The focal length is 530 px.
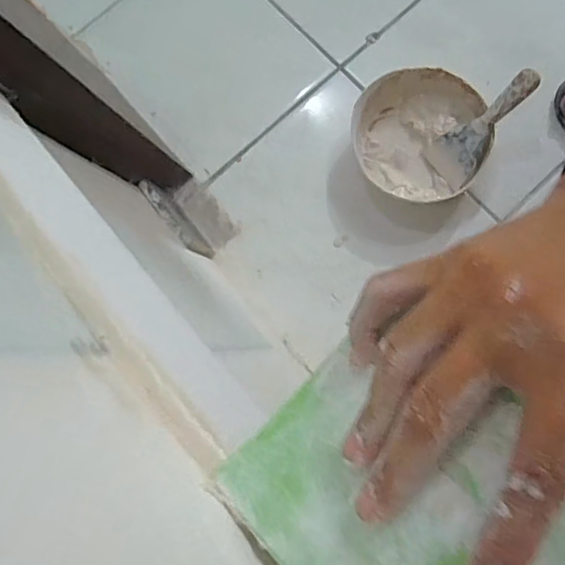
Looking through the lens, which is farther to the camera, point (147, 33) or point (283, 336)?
point (147, 33)

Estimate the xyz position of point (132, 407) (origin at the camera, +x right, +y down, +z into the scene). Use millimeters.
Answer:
(-63, 53, 255)

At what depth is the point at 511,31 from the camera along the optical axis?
65.8 centimetres

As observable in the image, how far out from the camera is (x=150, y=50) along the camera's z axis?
2.484 feet

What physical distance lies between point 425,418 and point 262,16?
69.1cm

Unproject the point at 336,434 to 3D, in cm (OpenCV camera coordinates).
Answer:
(2.5, 6.5, 24.0)

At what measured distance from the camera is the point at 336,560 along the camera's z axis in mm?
221

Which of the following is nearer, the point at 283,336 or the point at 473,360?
the point at 473,360

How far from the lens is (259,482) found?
253 millimetres

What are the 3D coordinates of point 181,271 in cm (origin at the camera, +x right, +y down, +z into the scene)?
(-9.0, -1.3, 52.2)

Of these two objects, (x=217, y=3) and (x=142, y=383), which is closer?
(x=142, y=383)

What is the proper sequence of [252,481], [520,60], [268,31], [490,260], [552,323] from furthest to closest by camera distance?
[268,31] > [520,60] > [252,481] > [490,260] > [552,323]

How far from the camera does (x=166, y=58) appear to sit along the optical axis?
752mm

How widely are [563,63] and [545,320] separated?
2.033 feet

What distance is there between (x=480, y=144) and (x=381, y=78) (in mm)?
153

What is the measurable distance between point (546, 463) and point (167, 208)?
54.7cm

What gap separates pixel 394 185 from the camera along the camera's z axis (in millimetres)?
657

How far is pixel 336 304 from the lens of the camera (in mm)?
655

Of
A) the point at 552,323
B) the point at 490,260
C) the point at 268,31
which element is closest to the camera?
the point at 552,323

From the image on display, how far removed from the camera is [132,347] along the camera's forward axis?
0.283 m

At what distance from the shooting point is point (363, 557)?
215 mm

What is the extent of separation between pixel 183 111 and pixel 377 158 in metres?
0.275

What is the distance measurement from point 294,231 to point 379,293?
0.467m
